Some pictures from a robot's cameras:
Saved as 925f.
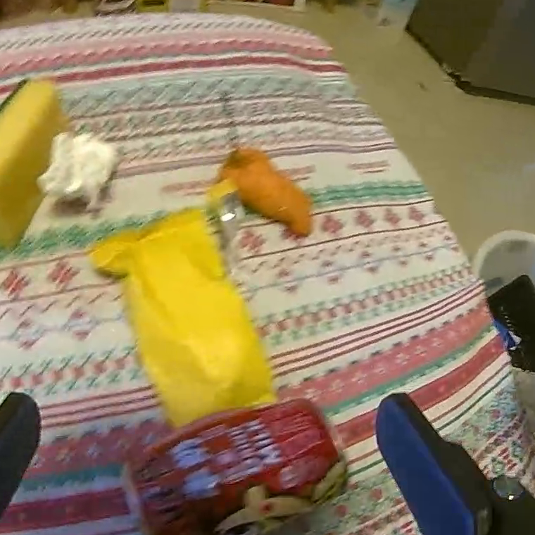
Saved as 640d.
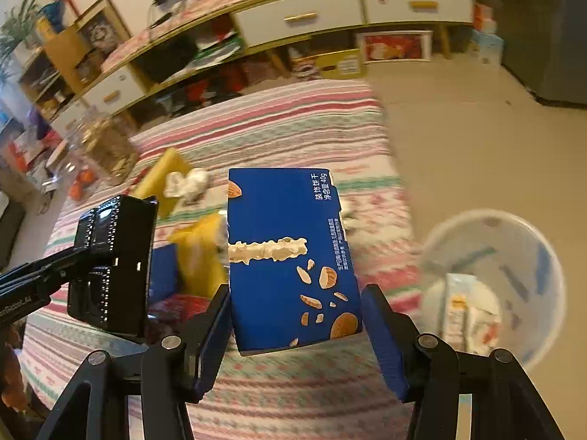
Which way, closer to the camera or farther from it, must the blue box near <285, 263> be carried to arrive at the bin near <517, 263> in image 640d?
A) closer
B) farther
B) farther
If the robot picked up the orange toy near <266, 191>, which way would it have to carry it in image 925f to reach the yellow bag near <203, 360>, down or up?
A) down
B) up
A) down
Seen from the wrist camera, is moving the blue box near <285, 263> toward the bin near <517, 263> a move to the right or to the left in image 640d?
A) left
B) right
B) right
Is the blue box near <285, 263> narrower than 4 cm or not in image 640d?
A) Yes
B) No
B) No
